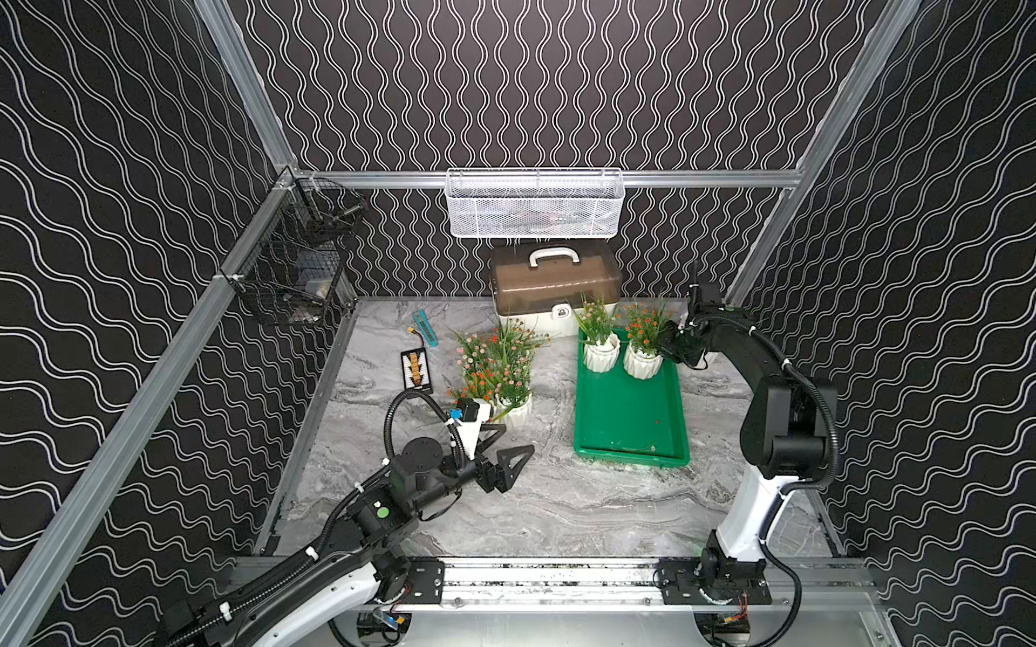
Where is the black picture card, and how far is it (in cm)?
(418, 381), 102.2 cm
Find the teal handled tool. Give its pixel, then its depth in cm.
(431, 336), 112.9 cm
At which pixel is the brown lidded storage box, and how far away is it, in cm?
(543, 283), 96.8 cm
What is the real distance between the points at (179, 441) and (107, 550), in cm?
16.0
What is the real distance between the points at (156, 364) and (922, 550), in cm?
123.4
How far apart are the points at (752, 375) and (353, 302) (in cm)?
108.6
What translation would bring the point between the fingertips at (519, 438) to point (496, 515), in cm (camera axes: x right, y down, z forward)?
-4.7, 18.8, 12.0
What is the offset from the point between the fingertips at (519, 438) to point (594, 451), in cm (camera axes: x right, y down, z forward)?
16.1, 6.3, 14.9
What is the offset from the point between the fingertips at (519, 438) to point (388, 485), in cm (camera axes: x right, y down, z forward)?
-20.0, 4.7, -10.2
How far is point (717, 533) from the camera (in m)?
0.681
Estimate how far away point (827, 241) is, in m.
0.884
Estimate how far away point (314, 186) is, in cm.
93.5
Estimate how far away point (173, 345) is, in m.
0.618
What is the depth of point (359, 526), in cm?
54.6
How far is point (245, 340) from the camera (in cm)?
80.3
